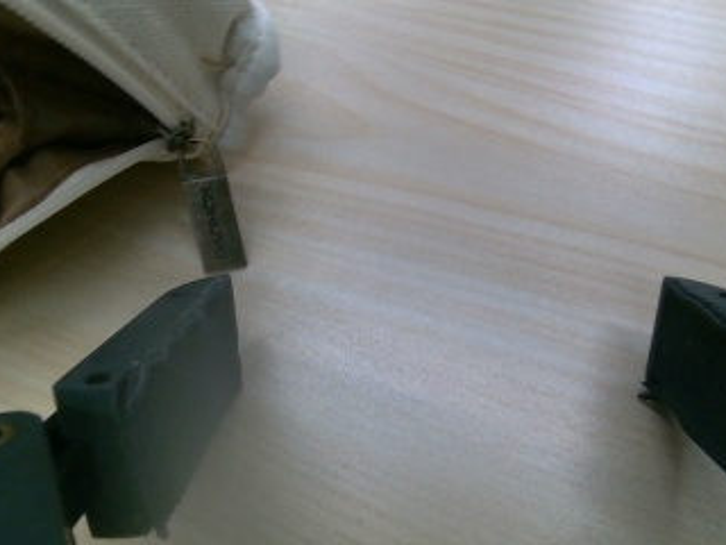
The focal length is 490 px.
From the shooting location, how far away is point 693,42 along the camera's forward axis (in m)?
0.149

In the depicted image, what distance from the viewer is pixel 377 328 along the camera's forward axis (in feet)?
0.367

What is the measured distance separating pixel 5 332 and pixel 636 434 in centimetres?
14.0

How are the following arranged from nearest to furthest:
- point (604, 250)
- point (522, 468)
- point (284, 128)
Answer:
point (522, 468)
point (604, 250)
point (284, 128)

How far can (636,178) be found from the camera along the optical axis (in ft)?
0.414

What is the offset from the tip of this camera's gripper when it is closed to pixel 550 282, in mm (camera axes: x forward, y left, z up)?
(3, -27, 4)

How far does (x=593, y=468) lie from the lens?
0.313 feet

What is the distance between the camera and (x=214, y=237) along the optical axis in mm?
120

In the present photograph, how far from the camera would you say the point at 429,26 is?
15.7 cm

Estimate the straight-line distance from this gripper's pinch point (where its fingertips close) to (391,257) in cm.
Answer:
1.7

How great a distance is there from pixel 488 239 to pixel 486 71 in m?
0.059

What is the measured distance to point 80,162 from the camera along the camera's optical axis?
0.111 metres

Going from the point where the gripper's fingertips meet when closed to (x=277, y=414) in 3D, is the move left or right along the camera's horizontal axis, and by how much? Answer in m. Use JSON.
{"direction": "left", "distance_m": 0.035}

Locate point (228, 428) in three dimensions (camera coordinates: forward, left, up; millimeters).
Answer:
(104, 28, -32)

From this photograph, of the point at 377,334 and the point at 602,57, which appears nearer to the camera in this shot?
the point at 377,334

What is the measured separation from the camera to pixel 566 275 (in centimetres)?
11.5

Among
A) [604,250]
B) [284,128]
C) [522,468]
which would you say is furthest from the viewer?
[284,128]

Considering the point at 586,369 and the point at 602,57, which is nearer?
the point at 586,369

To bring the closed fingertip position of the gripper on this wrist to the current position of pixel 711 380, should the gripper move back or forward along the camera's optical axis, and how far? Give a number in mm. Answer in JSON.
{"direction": "back", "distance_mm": 40}

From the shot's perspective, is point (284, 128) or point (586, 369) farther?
point (284, 128)

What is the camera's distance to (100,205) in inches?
5.23

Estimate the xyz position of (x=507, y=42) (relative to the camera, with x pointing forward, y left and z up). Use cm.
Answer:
(15.2, -4.6, 7.3)

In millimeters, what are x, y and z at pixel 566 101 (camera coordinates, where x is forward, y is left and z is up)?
(140, -60, 50)

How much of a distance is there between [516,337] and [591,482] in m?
0.033

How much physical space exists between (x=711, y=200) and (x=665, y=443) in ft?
0.217

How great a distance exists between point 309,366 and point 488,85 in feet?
0.319

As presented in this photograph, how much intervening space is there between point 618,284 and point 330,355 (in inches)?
2.74
